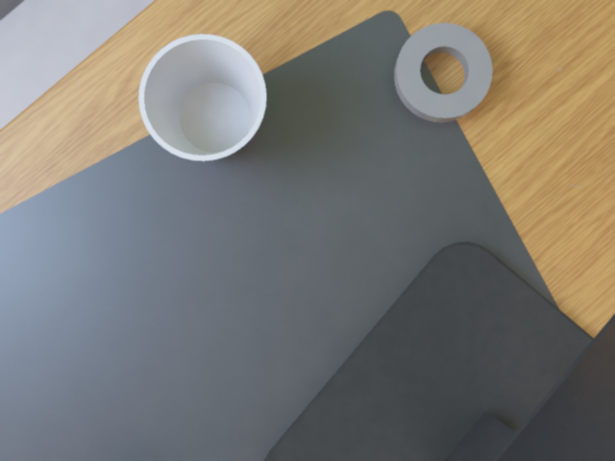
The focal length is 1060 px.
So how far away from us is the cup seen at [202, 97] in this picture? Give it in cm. approximately 71 cm
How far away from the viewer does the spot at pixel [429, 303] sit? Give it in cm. approximately 70 cm
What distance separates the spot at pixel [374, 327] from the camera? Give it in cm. approximately 70 cm
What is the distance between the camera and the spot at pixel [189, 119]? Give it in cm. approximately 71 cm
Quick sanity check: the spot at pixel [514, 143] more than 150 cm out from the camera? no
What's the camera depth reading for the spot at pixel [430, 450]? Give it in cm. approximately 69 cm
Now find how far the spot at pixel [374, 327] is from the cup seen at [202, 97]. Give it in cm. approximately 19 cm
